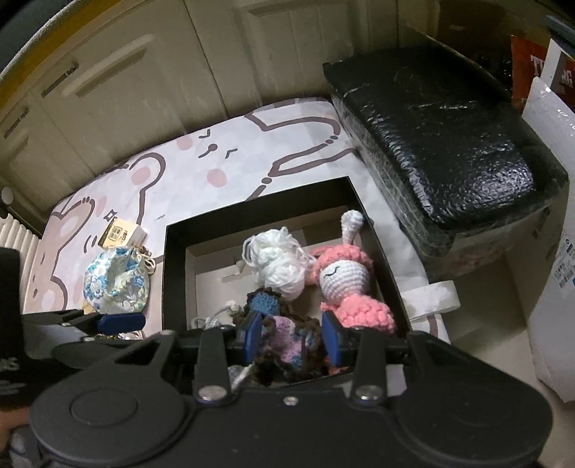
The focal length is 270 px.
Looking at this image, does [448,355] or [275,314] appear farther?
[275,314]

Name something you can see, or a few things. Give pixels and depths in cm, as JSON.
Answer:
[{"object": "dark knit doll", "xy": [288, 346], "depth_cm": 19.8}, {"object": "pink bunny", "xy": [345, 284], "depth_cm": 22.3}]

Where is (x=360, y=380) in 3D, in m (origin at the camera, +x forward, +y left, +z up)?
(0.061, -0.017, -0.033)

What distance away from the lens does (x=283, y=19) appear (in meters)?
0.320

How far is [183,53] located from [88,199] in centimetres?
36.0

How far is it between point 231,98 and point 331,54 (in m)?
0.206

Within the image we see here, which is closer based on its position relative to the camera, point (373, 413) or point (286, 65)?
point (373, 413)

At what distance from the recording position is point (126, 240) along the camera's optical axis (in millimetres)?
327

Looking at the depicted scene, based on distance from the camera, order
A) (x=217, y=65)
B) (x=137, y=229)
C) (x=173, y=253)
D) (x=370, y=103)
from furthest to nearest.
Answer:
1. (x=217, y=65)
2. (x=137, y=229)
3. (x=370, y=103)
4. (x=173, y=253)

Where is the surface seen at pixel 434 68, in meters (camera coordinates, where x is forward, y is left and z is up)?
(0.314, -0.227, 0.290)

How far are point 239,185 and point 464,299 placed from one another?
1.340 ft

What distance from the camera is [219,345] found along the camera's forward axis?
0.081m

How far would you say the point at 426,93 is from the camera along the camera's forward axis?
29.0cm

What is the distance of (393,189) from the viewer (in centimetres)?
28.1

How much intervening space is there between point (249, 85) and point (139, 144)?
0.860ft

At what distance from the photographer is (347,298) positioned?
22.2 cm

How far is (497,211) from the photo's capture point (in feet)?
0.699

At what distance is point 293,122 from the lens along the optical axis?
0.423 m
